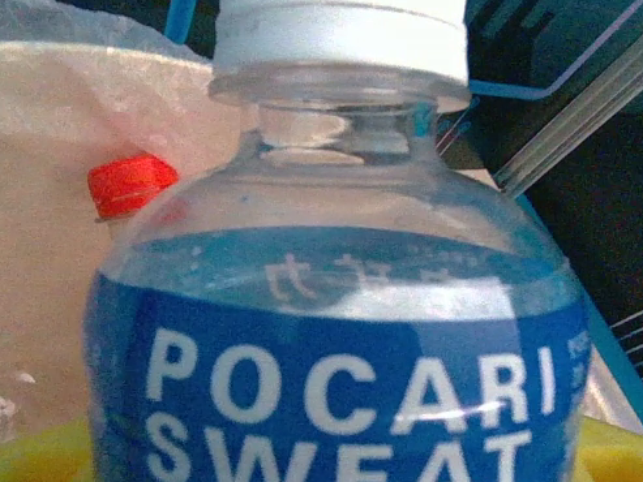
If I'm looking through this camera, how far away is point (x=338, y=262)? 54 millimeters.
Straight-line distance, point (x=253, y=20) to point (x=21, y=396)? 250 millimeters.
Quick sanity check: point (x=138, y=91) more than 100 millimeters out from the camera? Yes.
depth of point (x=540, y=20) 503 millimeters.
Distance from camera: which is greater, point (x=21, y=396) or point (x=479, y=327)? Point (x=21, y=396).
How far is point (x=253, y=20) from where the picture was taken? 70 millimeters.
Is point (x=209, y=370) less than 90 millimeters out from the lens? Yes.
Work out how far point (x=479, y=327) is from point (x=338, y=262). 16 millimeters.
